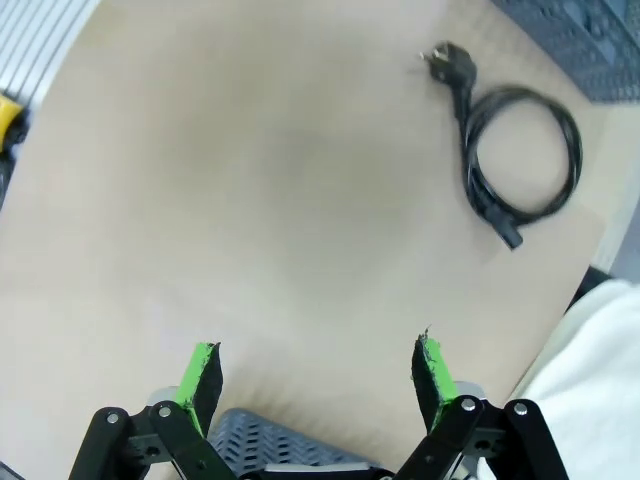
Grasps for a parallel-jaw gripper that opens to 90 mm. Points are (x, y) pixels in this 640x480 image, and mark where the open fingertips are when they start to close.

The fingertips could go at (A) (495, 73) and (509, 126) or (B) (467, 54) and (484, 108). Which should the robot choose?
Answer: A

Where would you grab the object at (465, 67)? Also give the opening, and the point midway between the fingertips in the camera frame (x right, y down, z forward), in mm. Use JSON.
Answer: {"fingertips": [[507, 77], [515, 113]], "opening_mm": 38, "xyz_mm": [189, -150, 299]}

